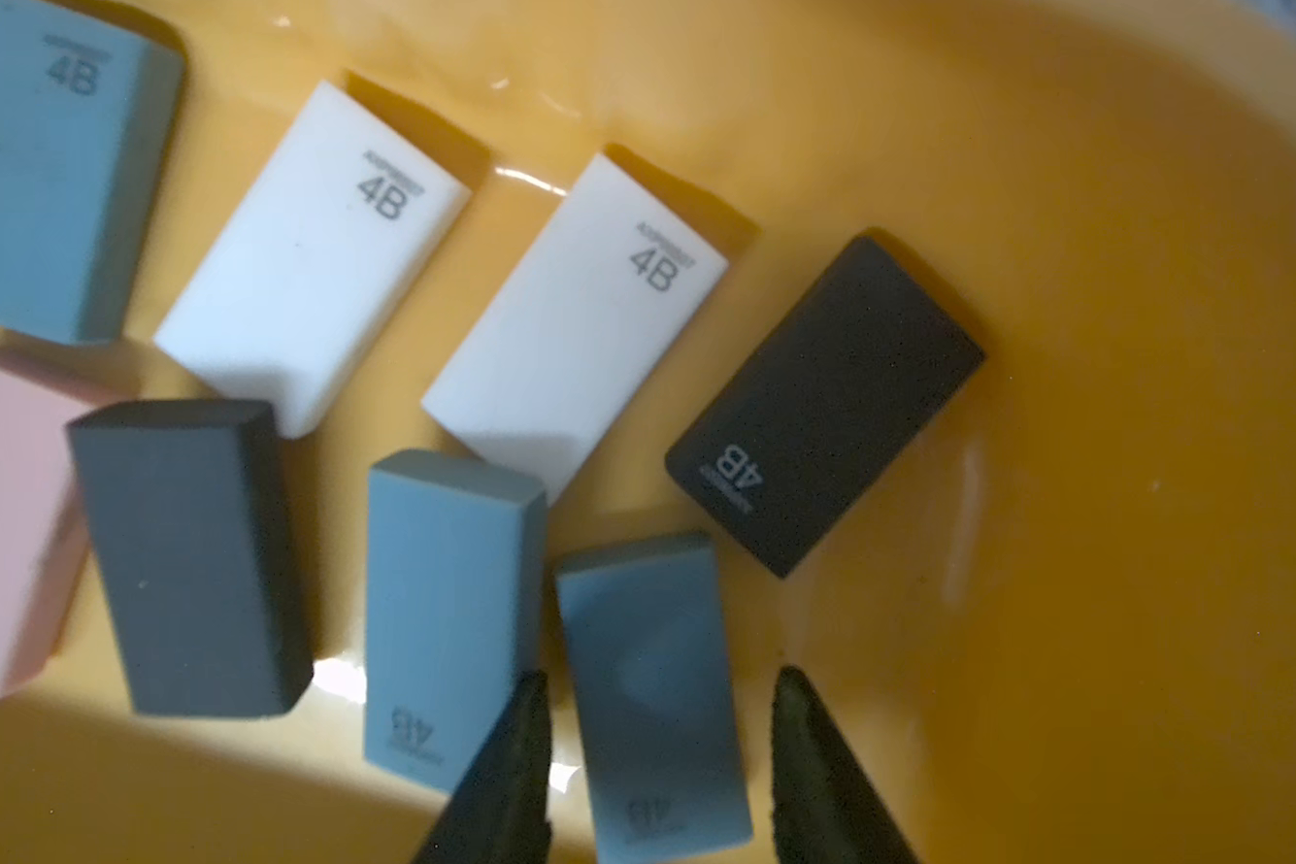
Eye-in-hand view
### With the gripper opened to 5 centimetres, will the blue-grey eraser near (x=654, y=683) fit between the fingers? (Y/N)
Y

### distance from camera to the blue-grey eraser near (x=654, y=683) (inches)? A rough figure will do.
roughly 4 inches

